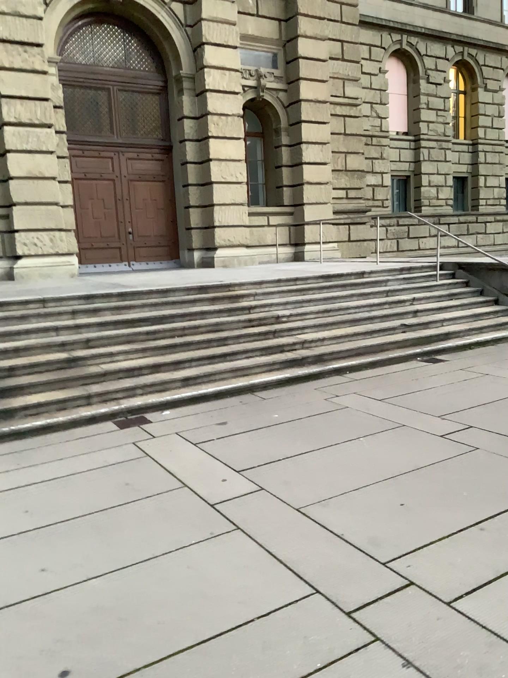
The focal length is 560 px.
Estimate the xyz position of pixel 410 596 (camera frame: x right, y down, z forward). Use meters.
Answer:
(0.71, 1.19, 2.54)

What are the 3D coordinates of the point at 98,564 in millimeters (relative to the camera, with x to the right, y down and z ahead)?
(-812, 1218, 2945)

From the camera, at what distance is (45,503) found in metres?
3.74

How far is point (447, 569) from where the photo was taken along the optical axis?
107 inches

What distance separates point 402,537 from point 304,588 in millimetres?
707

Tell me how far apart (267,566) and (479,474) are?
180 cm

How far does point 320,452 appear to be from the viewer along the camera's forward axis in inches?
173

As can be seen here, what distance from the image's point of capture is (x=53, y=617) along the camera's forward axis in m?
2.54

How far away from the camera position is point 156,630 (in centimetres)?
240

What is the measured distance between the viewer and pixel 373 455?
427 cm

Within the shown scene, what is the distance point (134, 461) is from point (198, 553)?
159 cm

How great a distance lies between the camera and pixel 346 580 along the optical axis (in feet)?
8.79

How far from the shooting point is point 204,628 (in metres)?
2.40

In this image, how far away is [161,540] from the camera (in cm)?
315

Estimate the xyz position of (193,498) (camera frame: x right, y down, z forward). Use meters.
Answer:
(-0.39, 1.09, 3.69)
